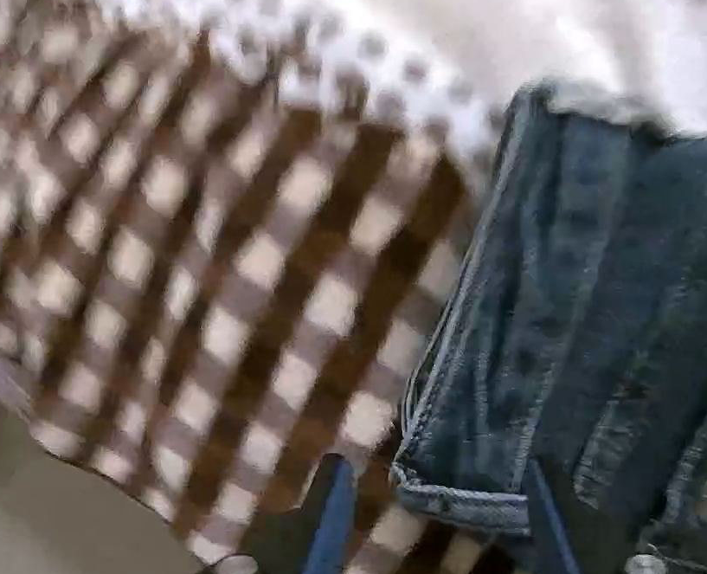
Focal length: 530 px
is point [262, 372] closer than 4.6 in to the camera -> no
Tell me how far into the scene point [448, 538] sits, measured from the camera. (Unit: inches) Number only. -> 7.1
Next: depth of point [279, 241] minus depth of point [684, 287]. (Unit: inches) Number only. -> 2.1
